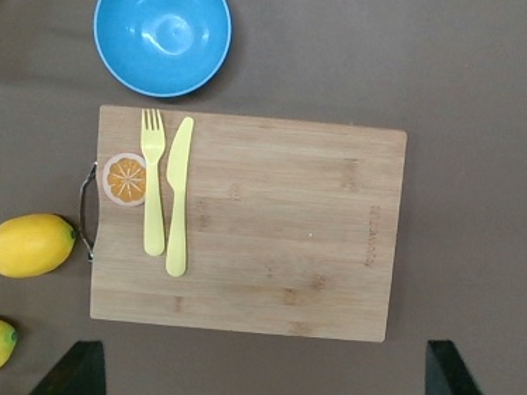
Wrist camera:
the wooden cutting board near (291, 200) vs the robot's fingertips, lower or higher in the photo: higher
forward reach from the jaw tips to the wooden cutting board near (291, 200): 0.426 m
